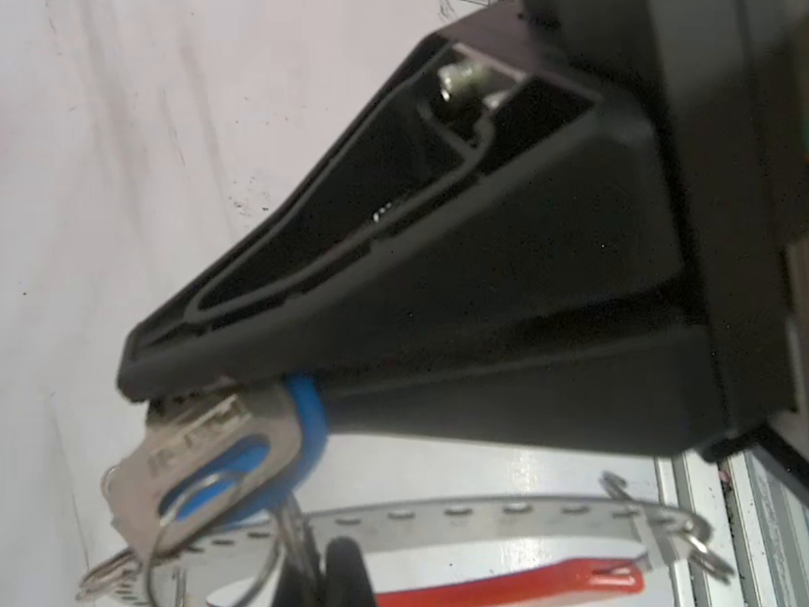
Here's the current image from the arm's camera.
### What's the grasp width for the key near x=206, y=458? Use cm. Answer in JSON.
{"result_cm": 1.8}

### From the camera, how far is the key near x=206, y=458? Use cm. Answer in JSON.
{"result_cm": 8.4}

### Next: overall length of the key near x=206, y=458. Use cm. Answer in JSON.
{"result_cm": 3.0}

